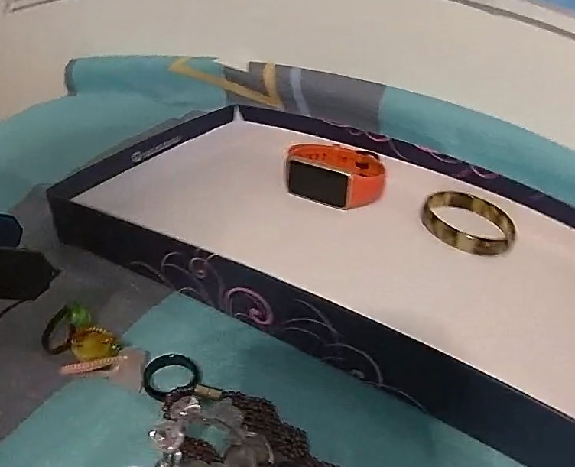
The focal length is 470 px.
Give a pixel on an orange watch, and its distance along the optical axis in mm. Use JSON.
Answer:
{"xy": [336, 175], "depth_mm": 277}

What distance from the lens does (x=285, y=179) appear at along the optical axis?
315 millimetres

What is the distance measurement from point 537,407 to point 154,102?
0.50 m

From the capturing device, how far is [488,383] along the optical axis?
0.14 meters

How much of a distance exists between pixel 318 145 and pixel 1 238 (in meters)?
0.21

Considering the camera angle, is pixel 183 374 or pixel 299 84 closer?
pixel 183 374

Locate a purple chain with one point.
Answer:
(275, 430)

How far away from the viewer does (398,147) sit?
320 mm

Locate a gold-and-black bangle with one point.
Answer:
[469,223]

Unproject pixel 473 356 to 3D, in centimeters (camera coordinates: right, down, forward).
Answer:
(8.2, 4.8, 18.8)

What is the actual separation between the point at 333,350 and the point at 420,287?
73 mm

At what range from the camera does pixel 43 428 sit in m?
0.14

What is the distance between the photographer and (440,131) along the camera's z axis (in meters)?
0.38

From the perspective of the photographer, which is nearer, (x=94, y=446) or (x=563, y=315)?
(x=94, y=446)

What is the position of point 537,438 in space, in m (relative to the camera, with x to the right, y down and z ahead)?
(0.090, 0.063, 0.135)

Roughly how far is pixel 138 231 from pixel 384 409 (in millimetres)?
131

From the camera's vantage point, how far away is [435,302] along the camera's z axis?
0.22 m

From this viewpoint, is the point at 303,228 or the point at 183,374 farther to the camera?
the point at 303,228

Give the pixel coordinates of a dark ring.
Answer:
(166, 374)

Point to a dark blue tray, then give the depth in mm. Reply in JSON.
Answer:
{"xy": [356, 340], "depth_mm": 165}

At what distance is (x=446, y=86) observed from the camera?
37.8 cm

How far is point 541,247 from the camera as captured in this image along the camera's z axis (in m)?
0.27
